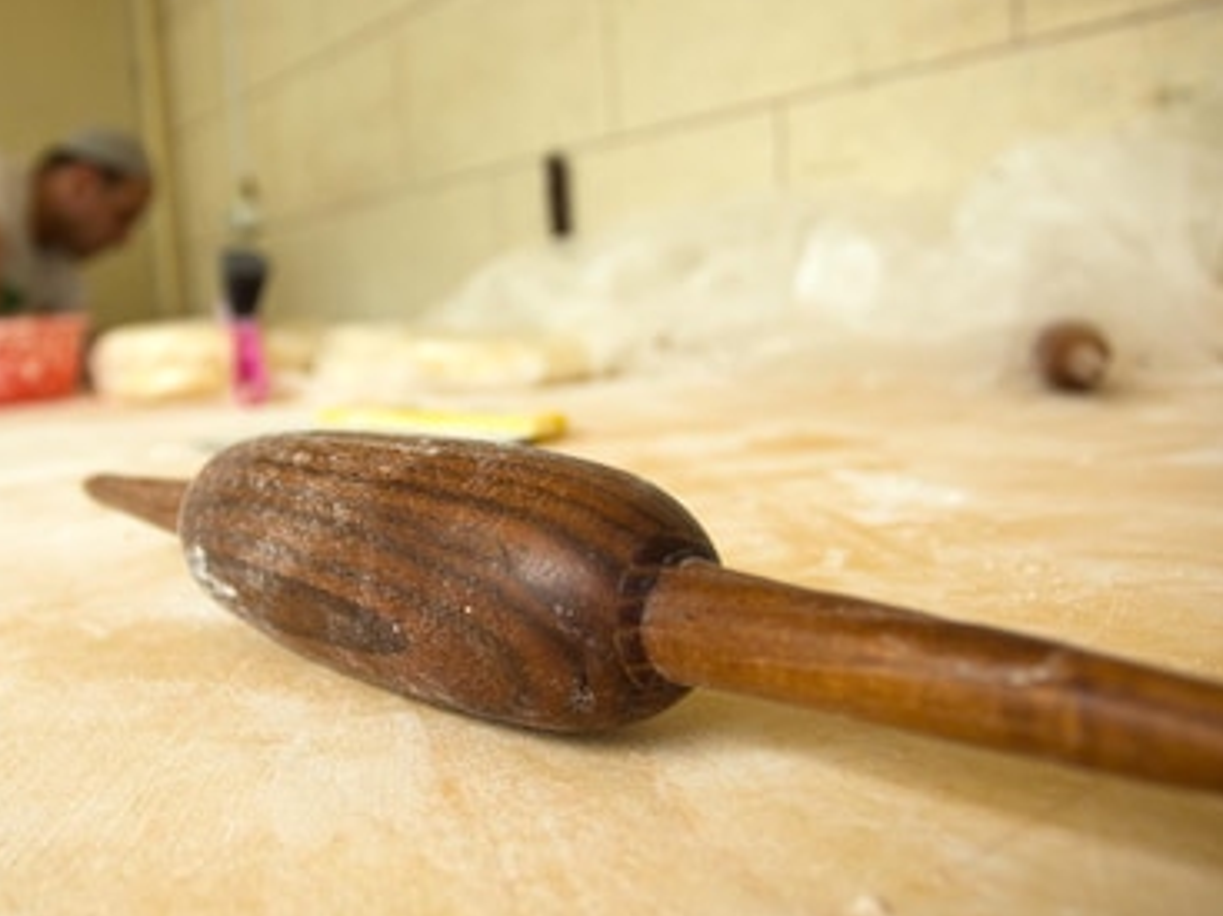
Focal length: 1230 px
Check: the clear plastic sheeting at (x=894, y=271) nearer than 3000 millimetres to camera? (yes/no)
Yes
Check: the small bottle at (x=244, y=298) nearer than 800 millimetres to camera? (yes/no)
No
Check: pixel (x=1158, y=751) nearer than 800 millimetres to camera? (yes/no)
Yes
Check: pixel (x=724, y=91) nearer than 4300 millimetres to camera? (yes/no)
Yes
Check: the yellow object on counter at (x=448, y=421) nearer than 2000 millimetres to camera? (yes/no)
Yes
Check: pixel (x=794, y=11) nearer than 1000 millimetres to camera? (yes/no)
No
